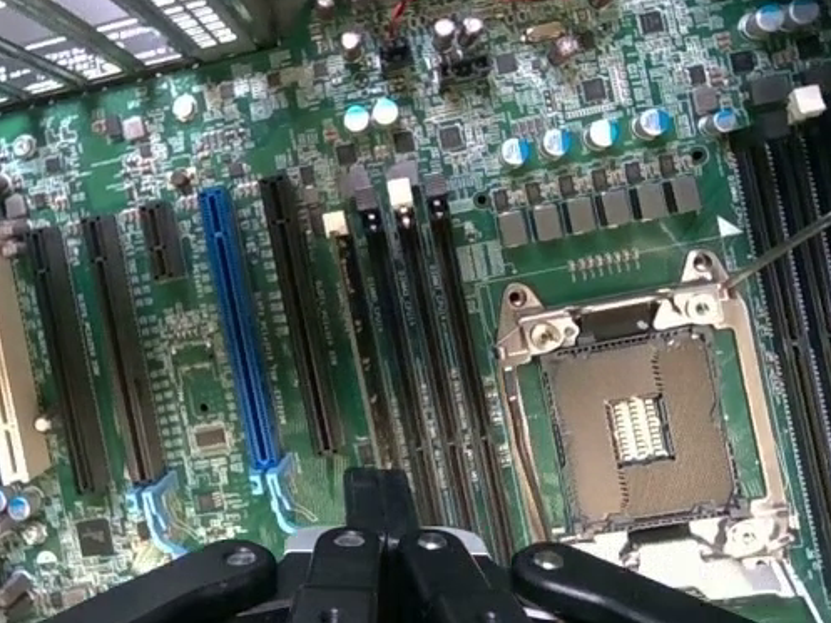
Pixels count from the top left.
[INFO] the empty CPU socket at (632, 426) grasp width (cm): 4.8
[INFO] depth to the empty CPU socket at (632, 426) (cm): 20.3
